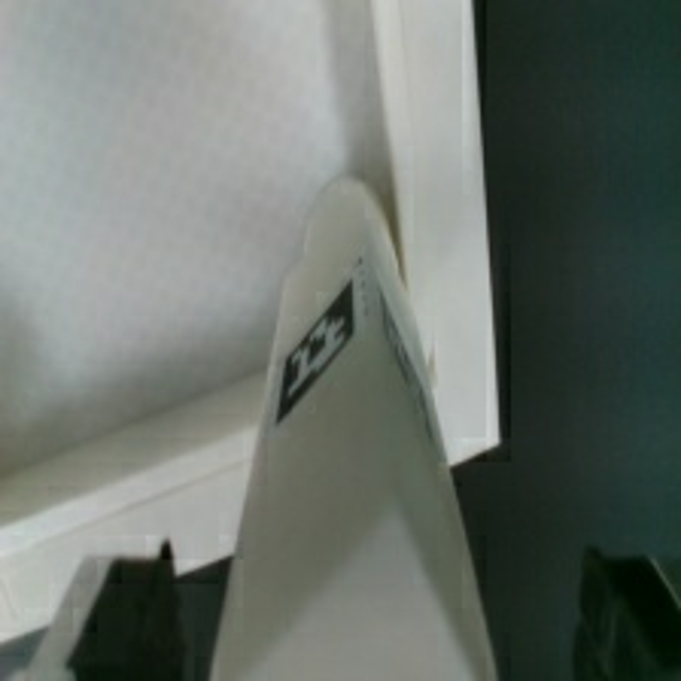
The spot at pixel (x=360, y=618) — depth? 6.1 centimeters
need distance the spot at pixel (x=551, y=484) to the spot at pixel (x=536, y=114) 9.5 centimeters
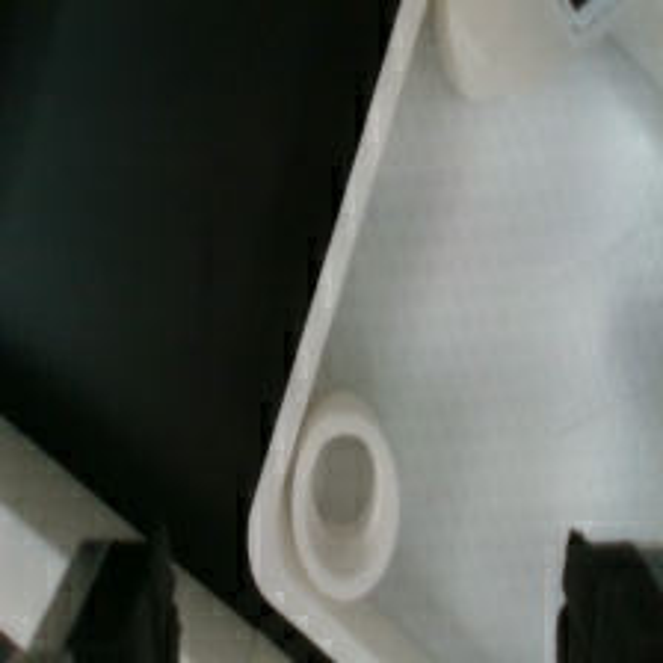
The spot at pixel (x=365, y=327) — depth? 16.9 centimeters
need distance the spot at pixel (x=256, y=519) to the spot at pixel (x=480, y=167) 10.4 centimeters
